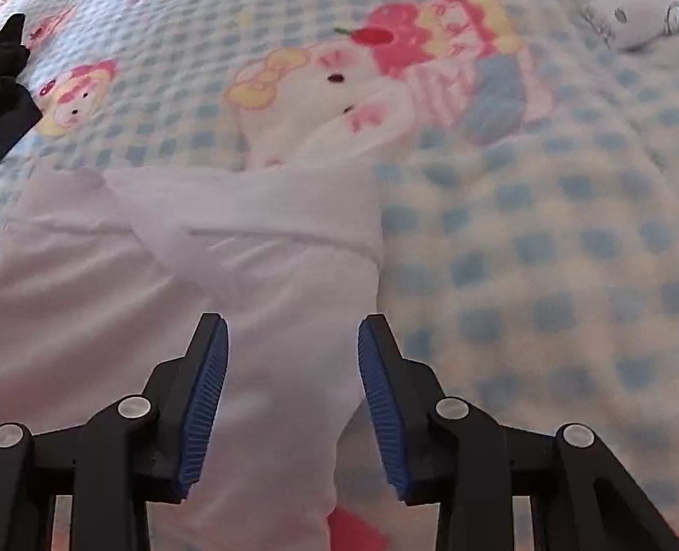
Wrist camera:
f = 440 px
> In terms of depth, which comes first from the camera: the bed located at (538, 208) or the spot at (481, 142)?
The bed located at (538, 208).
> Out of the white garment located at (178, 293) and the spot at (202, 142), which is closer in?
The white garment located at (178, 293).
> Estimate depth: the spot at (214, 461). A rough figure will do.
Around 14 cm.
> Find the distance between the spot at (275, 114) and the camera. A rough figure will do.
Around 26 cm.
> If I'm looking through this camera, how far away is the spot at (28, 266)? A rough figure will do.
Around 16 cm.
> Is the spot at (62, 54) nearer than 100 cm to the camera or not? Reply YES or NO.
YES.
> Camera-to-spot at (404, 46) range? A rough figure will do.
Around 27 cm.
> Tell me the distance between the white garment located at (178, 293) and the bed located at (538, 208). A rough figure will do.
Around 15 cm.
